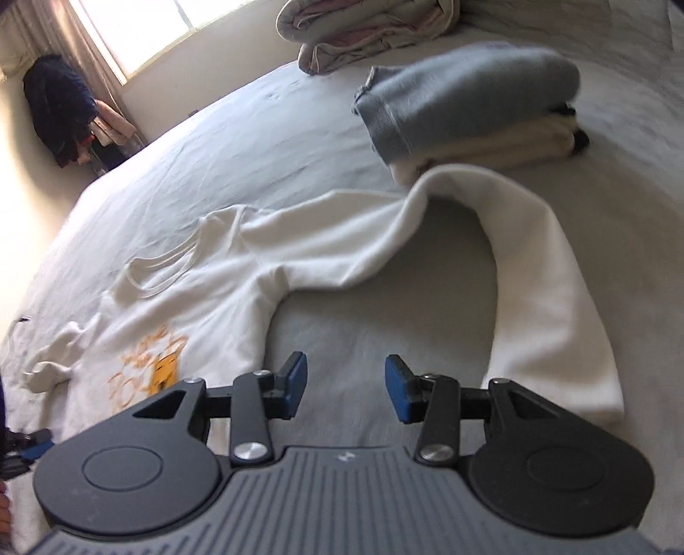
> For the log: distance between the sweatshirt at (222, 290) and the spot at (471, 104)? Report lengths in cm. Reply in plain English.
Best guess: 28.1 cm.
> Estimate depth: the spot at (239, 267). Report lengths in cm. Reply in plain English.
It's about 31.0 cm away.
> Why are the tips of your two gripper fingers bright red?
The tips of my gripper fingers are not red; they are blue.
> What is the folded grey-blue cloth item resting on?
It is resting on a folded cream-coloured cloth item.
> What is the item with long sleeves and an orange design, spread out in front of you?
It is a white long-sleeved top, like a sweatshirt.
